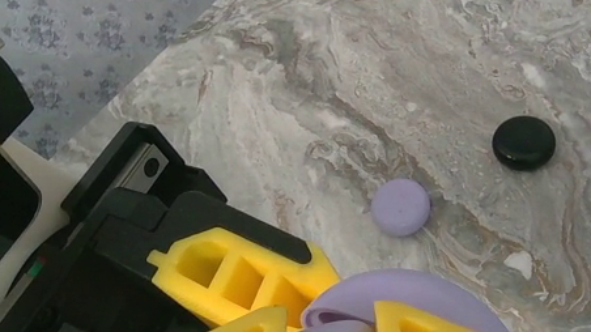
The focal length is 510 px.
**Question:** Would the black disc at x=523, y=144 lead if the black disc at x=523, y=144 and the case lid got reeled in toward the camera together?
**Answer:** No.

**Question:** Would it be a mistake to say the black disc at x=523, y=144 is farther from the camera than the case lid?
**Answer:** No.

**Question:** Hit the lilac disc at x=403, y=208 sideways toward the farthest side edge of the frame. Which way is that, right or left?
**Answer:** Left.

**Question:** Suppose the lilac disc at x=403, y=208 is moved to where the black disc at x=523, y=144 now sits. Which way does it go in the image, left or right?
**Answer:** Right.

